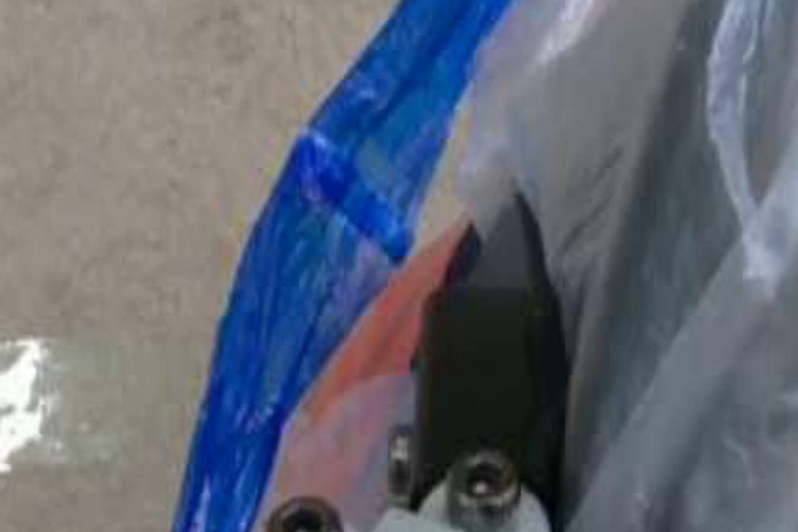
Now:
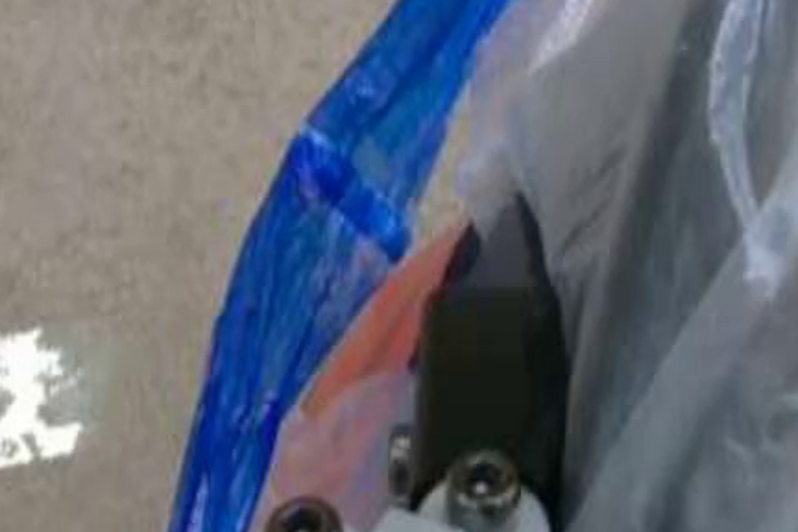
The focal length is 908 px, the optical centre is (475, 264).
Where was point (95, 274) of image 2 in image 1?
[140, 285]
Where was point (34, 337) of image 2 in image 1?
[80, 343]
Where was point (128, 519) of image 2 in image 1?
[164, 523]
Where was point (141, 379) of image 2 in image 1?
[181, 389]
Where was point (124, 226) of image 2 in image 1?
[169, 240]
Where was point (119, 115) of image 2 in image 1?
[167, 133]
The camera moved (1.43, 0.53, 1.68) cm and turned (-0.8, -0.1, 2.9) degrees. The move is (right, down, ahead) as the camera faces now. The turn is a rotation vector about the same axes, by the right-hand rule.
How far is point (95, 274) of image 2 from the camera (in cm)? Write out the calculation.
In image 1: (140, 285)
Lens distortion: small
Corrected for the turn = (140, 285) rotated by (0.8, 0.1, -2.9) degrees = (143, 289)
Parallax in x = 143 - 95 = 48 px
Pixels from centre = 143 - 475 = -332 px
Depth = (focal length × move right - pixels from centre × move ahead) / parallax = (908 × 1.43 - (-332) × 1.68) / 48 = (1298.44 - (-557.76)) / 48 = 1856.2 / 48 = 38.7 cm
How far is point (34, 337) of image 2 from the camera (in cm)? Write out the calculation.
In image 1: (80, 343)
Lens distortion: small, but non-square pixels can throw off triangulation
Estimated depth ≈ 37.4 cm
